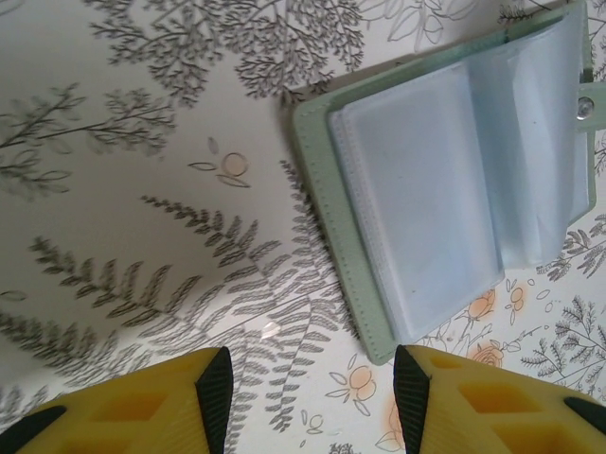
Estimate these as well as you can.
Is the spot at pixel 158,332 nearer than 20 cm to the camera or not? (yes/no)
Yes.

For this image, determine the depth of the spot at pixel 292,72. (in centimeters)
About 11.7 cm from the camera.

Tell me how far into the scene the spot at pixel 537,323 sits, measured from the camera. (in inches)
Its depth is about 8.0 in.

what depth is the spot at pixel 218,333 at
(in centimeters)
The spot at pixel 218,333 sits about 12.1 cm away.

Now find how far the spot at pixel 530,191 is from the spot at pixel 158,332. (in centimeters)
The distance is about 14.4 cm.

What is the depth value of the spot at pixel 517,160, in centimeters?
Roughly 13.8 cm from the viewpoint.

